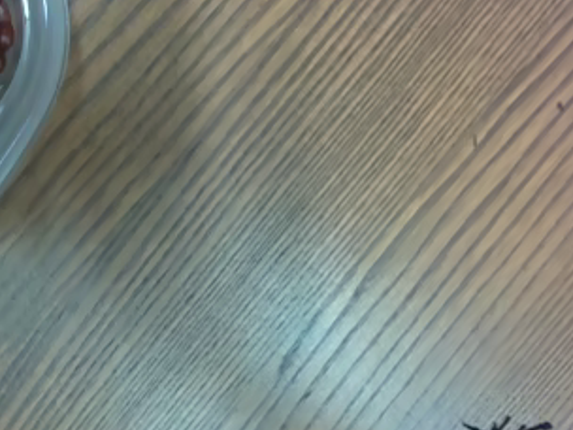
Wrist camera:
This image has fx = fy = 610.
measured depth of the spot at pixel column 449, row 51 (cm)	26.4
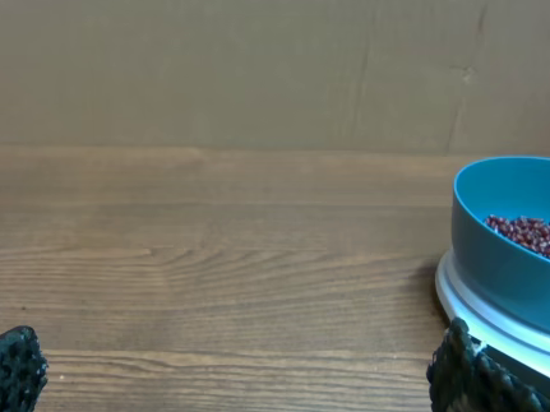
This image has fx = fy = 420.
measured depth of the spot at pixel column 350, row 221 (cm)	45.5
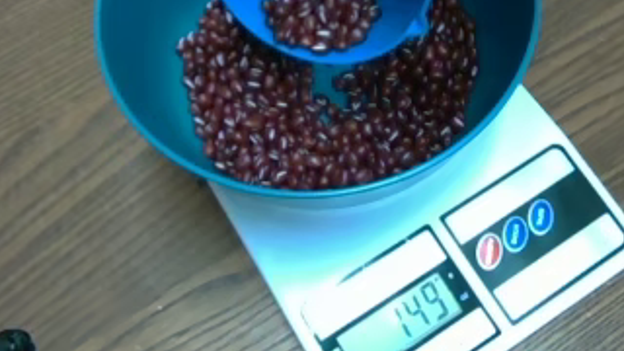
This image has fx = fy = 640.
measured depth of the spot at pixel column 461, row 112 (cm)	26.9
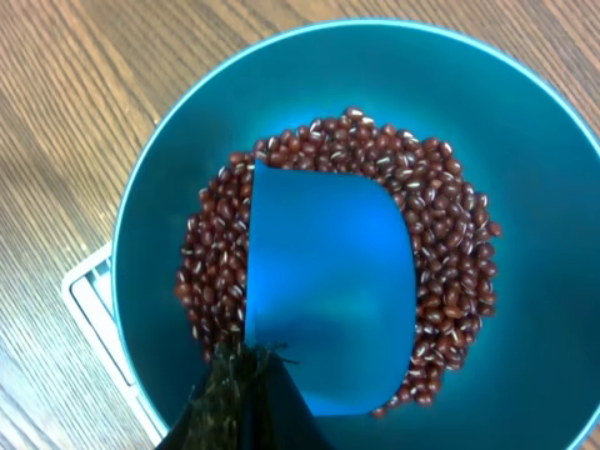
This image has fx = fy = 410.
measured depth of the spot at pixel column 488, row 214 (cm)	18.2
